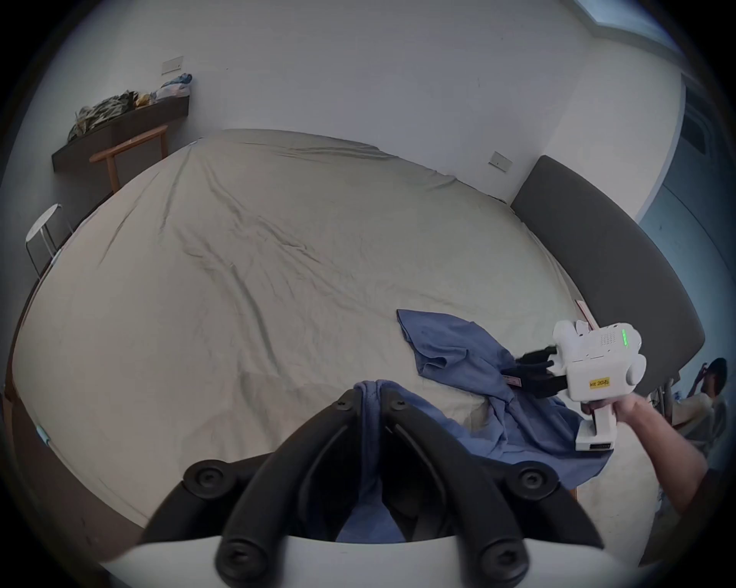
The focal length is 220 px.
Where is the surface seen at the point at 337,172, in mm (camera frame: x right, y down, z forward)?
(-106, -421, 667)

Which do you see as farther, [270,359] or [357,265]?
[357,265]

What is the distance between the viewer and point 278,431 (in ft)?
0.61

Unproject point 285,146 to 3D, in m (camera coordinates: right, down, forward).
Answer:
(-0.350, -0.628, 0.743)

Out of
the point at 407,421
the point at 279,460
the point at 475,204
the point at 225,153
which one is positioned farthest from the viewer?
the point at 475,204

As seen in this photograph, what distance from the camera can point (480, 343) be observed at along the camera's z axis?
1.115ft

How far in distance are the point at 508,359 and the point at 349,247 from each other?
0.35 metres

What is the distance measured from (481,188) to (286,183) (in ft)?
4.38

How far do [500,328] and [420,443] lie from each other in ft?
1.40

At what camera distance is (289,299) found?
11.62 inches

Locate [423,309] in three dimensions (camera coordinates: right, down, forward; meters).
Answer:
(0.093, 0.026, 0.364)

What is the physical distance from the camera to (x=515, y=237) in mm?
862

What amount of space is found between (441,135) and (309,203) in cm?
105.6

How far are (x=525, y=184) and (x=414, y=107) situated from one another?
0.94 metres

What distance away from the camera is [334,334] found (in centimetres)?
28.3

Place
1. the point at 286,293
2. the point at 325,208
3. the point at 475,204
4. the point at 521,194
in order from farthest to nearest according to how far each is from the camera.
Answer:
1. the point at 521,194
2. the point at 475,204
3. the point at 325,208
4. the point at 286,293

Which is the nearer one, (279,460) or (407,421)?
(279,460)

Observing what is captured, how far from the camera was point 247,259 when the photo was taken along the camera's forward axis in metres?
0.32

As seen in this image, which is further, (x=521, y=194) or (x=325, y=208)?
(x=521, y=194)

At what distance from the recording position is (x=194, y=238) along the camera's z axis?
1.008 feet

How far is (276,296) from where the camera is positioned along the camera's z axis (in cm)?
29.2

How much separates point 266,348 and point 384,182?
27.77 inches

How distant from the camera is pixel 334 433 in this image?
0.229ft
